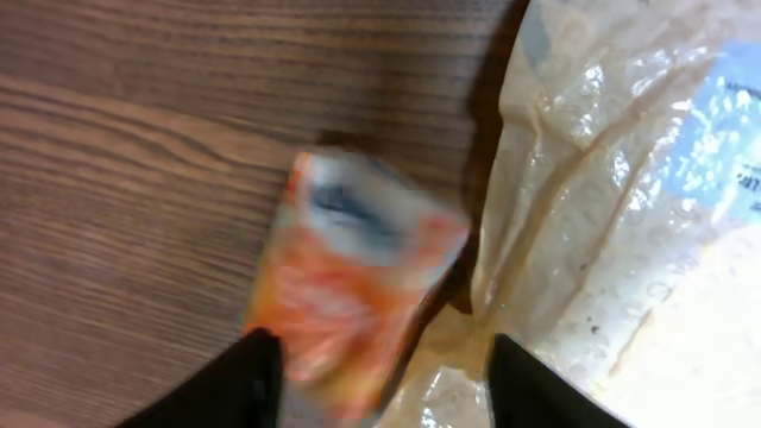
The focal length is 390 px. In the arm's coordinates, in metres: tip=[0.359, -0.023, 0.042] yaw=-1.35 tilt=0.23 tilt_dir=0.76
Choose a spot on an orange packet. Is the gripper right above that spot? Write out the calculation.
Orange packet: at (365, 243)
Spot straight below the gripper: (386, 313)
Gap right in the picture: about -0.006 m
Gap up in the picture: about 0.022 m
Picture right, in the arm's axes = (cos(yaw), sin(yaw)) = (cos(-1.35), sin(-1.35)) = (0.219, -0.976)
Picture up, in the arm's axes = (-sin(yaw), cos(yaw)) = (0.976, 0.219)
Move = gap right * picture right + gap up * picture up = -0.006 * (0.219, -0.976) + 0.022 * (0.976, 0.219) = (0.020, 0.011) m
Target = tip + move = (0.359, -0.023) + (0.020, 0.011) = (0.379, -0.012) m
Length of the move = sqrt(0.020^2 + 0.011^2) = 0.023 m
Lined up (within 0.02 m)? 0.023 >= 0.02, so no
